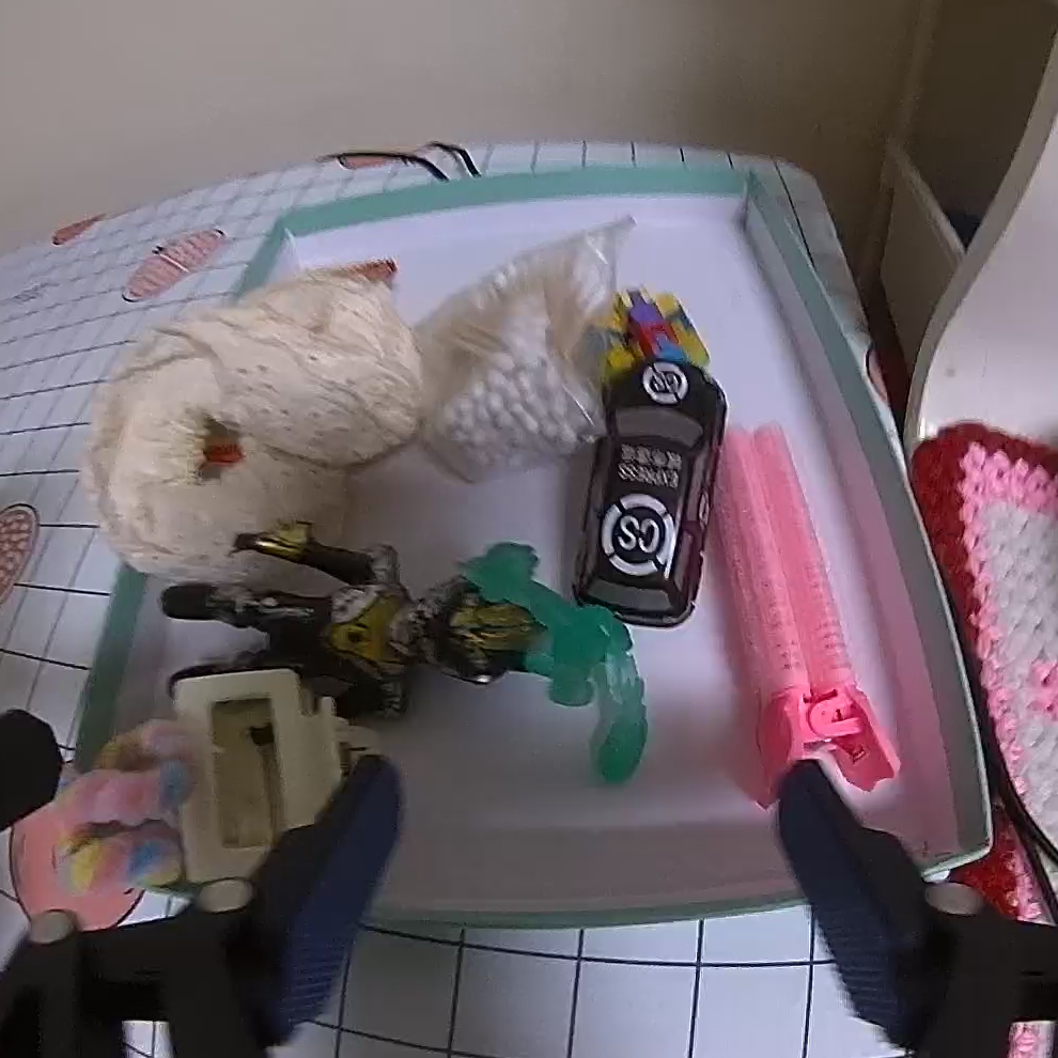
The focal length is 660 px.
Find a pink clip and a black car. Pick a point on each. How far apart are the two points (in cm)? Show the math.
Pink clip: pixel (784, 564), depth: about 16.3 cm
Black car: pixel (657, 509), depth: about 15.7 cm
Offset in the image plane: about 3.6 cm
Depth offset = 16.3 - 15.7 = 0.6 cm
Distance = sqrt(offset in the image plane^2 + depth offset^2) = sqrt(3.6^2 + 0.6^2) = 3.6 cm
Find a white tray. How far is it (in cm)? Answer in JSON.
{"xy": [839, 349], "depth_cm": 19.9}
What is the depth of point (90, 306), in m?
0.295
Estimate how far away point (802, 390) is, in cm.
22.4
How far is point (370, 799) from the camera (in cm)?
10.1
